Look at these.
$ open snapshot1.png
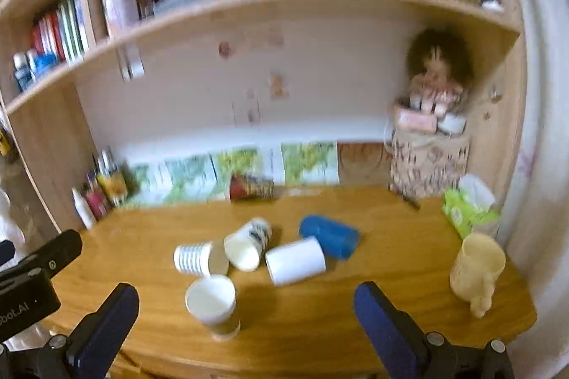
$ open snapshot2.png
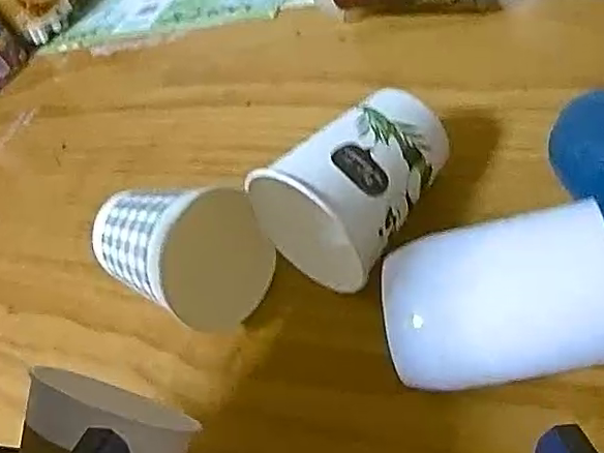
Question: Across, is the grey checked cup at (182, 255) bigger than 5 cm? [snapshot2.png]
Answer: Yes.

